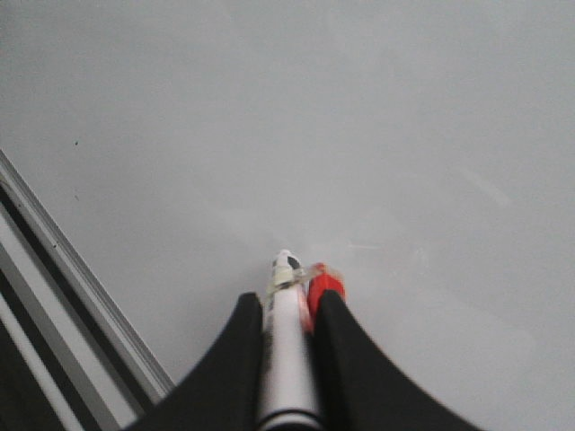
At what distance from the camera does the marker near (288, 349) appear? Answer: 0.090 meters.
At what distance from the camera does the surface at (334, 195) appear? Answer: 0.207 meters.
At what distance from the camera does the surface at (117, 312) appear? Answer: 0.285 meters.
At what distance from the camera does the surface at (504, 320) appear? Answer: 0.175 meters.
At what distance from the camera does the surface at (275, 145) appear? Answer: 0.222 meters.
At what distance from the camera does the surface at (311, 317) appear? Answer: 0.107 meters.
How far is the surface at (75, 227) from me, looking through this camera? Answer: 0.305 meters.
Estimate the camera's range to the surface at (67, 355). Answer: 0.307 meters.
